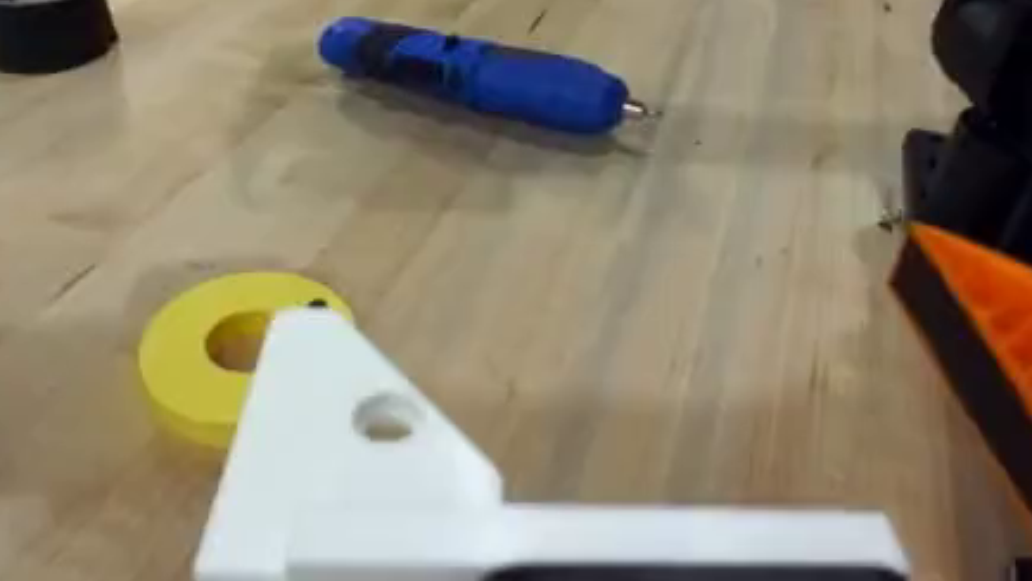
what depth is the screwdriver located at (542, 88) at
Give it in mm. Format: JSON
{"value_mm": 528}
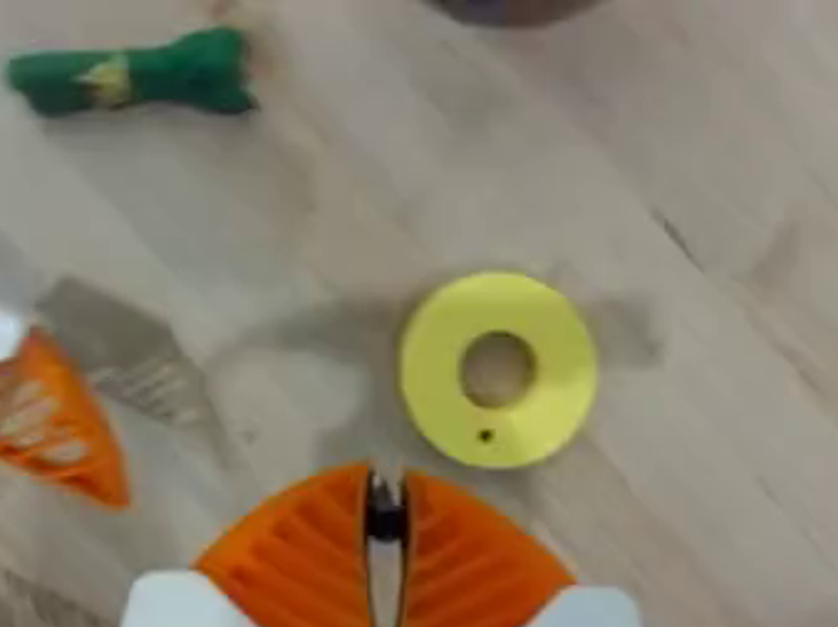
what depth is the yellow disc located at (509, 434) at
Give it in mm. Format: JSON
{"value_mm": 412}
